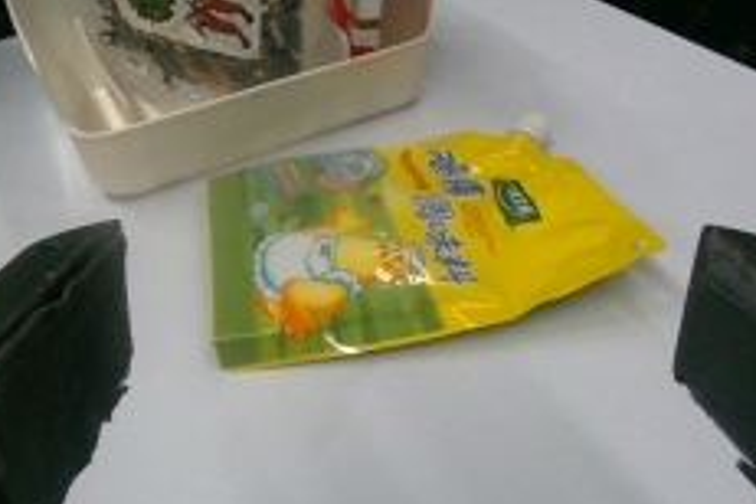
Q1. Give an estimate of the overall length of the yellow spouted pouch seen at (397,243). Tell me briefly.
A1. About 20.0 centimetres.

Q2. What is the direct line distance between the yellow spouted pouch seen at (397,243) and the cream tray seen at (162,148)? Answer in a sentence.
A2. They're about 14.0 centimetres apart.

